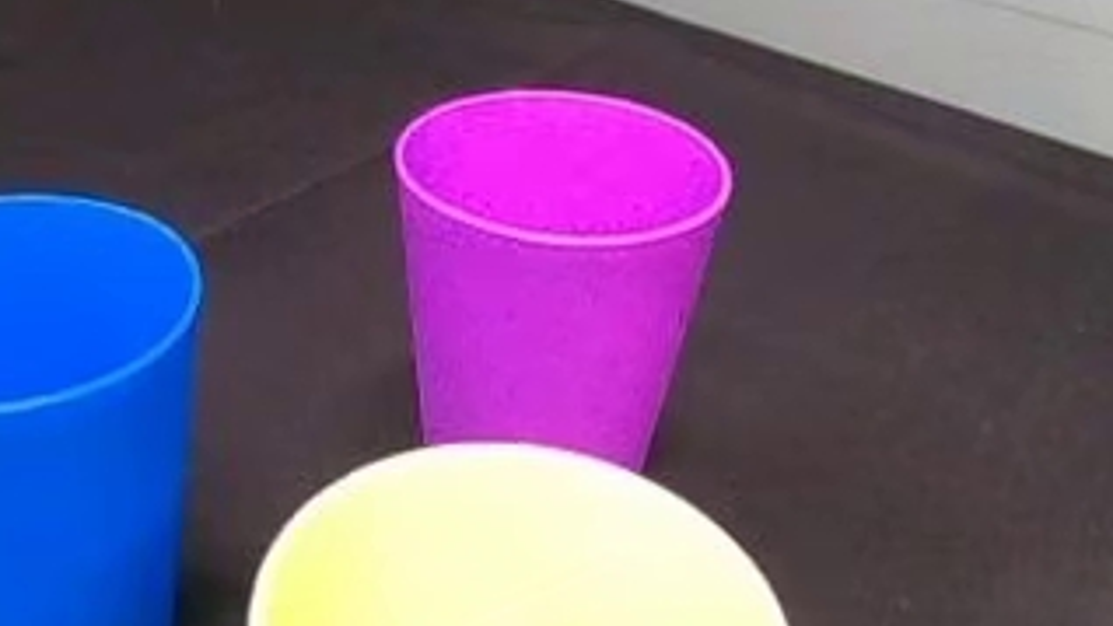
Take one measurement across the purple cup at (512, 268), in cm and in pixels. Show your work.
Actual size ≈ 5.4 cm
Endpoints: (407, 255), (699, 291)
Size in pixels = √((699 − 407)² + (291 − 255)²) = 294 px
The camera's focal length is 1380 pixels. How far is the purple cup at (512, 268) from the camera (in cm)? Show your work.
Depth = focal length × actual size / size in pixels = 1380 × 5.4 / 294 = 25.3 cm
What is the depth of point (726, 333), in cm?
36.3
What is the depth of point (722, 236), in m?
0.41
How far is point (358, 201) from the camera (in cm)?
42.0
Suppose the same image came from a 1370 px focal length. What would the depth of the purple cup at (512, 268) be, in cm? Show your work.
Depth = focal length × actual size / size in pixels = 1370 × 5.4 / 294 = 25.2 cm
